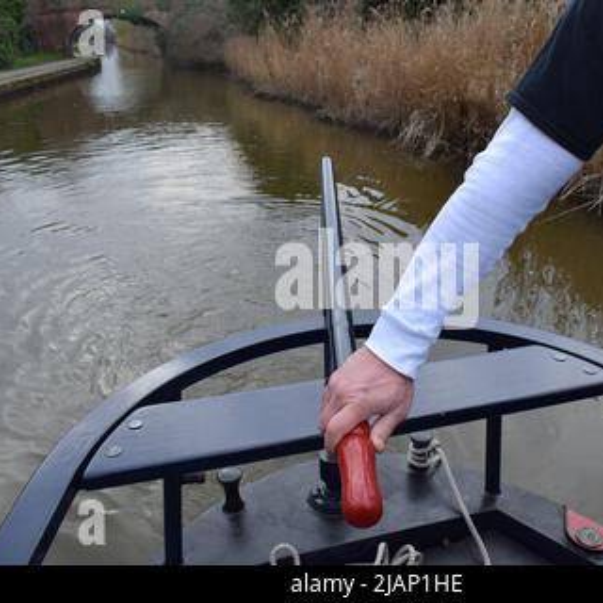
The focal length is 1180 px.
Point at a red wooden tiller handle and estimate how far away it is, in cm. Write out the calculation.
Location: (358, 477)
Opposite edges: (357, 426), (362, 526)
Span in pixels = √((362 - 357)² + (526 - 426)²) = 100 px
Actual span ≈ 14.6 cm
Distance from the camera = focal length × actual span / span in pixels = 1180 × 14.6 / 100 = 172.3 cm
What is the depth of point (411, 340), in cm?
187.8
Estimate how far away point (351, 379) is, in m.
1.859
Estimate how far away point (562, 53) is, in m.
1.754
